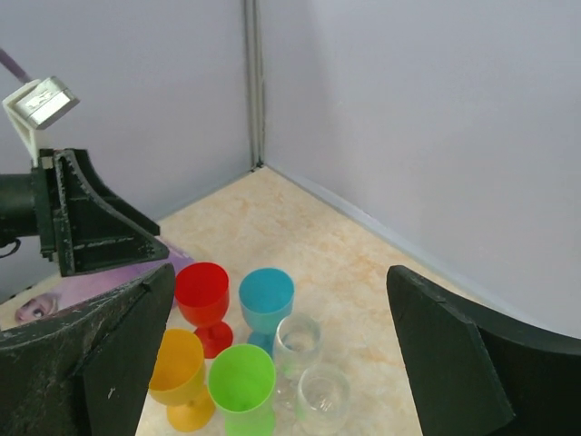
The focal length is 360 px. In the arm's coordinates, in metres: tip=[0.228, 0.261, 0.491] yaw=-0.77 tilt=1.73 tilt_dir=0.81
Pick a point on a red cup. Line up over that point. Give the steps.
Red cup: pixel (202, 283)
Going straight down, the gripper lands: below the image
Offset right in the image ~ -0.118 m
Offset up in the image ~ 0.266 m
Image right, in the arm's axes = (cos(yaw), sin(yaw)) = (cos(-0.77), sin(-0.77)) = (0.718, -0.696)
Image up, in the arm's axes = (-sin(yaw), cos(yaw)) = (0.696, 0.718)
Move = offset right * image right + offset up * image up = -0.118 * (0.718, -0.696) + 0.266 * (0.696, 0.718) = (0.100, 0.273) m
Goal = tip + move = (0.228, 0.261) + (0.100, 0.273) = (0.328, 0.534) m
Distance to move = sqrt(0.100**2 + 0.273**2) = 0.291 m
Lined up to begin with (within 0.02 m)? 0.291 >= 0.02, so no
